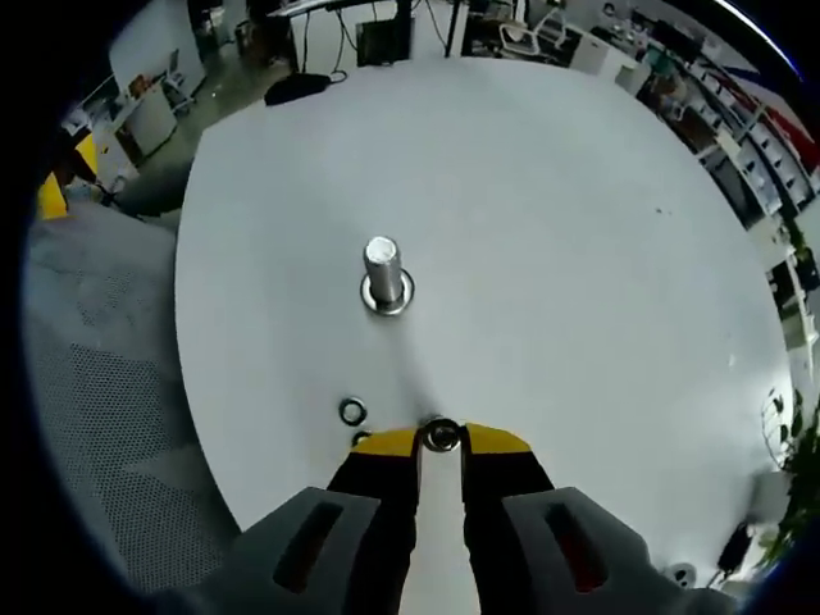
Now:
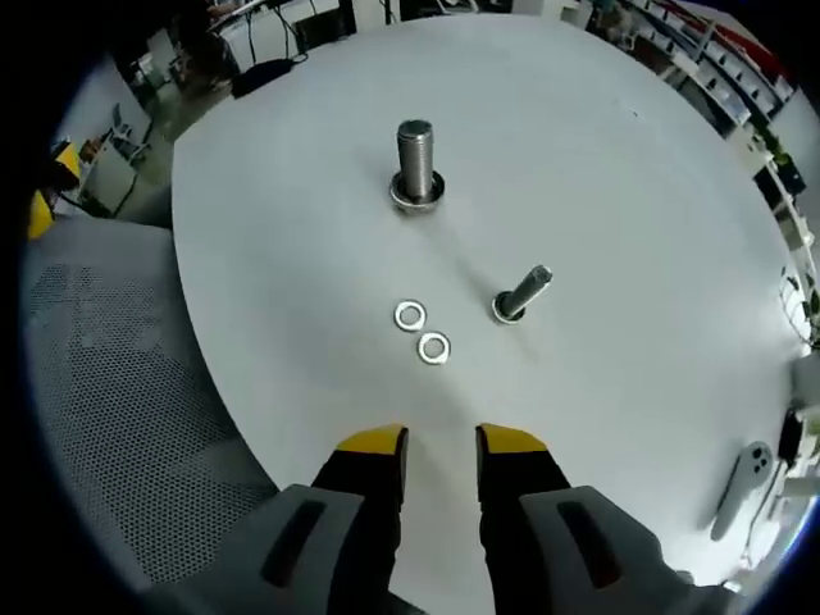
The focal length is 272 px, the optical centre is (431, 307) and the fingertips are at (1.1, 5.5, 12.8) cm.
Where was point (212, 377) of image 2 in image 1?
[185, 394]
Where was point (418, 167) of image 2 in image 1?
[386, 282]
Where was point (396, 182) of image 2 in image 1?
[367, 283]
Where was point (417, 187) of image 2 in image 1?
[384, 295]
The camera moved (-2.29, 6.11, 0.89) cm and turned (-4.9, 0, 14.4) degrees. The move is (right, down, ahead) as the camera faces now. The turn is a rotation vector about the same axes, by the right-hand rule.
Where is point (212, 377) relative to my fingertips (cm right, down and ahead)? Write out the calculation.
Same point in image 1: (185, 394)
Lens distortion: too large to triangulate
Estimated depth: about 14.8 cm
Right of the camera: about -16.3 cm
Down from the camera: about 5.2 cm
From the fingertips = (right, down, depth) - fingertips = (-16.3, 5.2, 14.8) - (1.1, 5.5, 12.8) = (-17.4, -0.3, 2.0) cm
Between the fingers? no
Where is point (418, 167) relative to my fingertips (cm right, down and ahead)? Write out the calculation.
Same point in image 1: (386, 282)
Lens distortion: too large to triangulate
Estimated depth: about 14.0 cm
Right of the camera: about -0.7 cm
Down from the camera: about -8.0 cm
From the fingertips = (right, down, depth) - fingertips = (-0.7, -8.0, 14.0) - (1.1, 5.5, 12.8) = (-1.8, -13.5, 1.2) cm
Between the fingers? no
